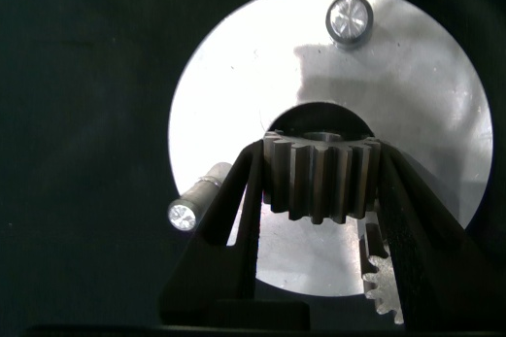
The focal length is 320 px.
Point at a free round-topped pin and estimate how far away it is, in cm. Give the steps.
Location: (349, 17)
Opposite edges: (328, 10), (370, 31)
Span in the image = sqrt((370 - 328)^2 + (31 - 10)^2) = 47 px
Physical span: about 1.4 cm
Depth = focal length * physical span / span in the image = 320 * 1.4 / 47 = 9.5 cm
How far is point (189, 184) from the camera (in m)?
0.141
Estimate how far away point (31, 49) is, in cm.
14.3
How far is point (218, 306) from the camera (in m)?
0.061
